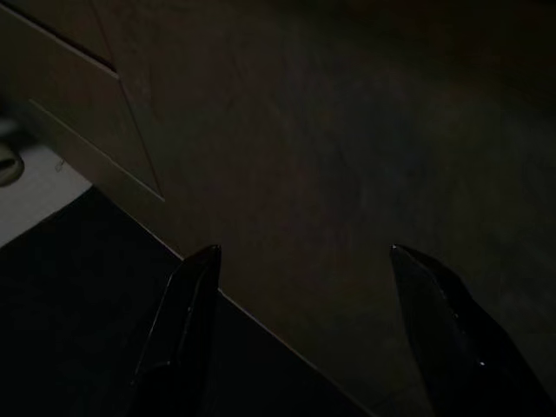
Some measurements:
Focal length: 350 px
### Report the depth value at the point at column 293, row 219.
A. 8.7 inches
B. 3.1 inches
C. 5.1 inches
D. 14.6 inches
D

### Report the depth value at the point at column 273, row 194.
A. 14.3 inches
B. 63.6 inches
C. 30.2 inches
A

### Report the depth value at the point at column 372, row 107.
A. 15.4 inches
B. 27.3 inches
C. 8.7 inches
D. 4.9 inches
C

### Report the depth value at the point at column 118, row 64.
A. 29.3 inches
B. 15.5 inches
B

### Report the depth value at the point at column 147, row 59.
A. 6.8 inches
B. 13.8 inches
B

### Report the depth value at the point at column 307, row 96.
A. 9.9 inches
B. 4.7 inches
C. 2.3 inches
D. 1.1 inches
A

